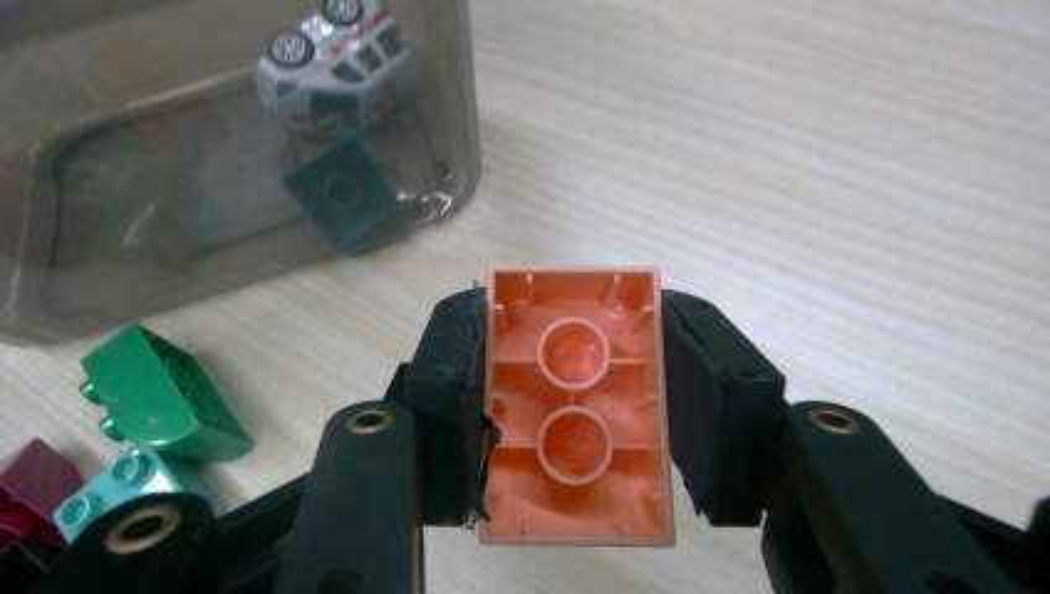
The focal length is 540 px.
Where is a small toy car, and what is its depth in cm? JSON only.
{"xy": [333, 73], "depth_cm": 21.1}
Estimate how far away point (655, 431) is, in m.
0.089
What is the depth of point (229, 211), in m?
0.228
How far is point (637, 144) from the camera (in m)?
0.233
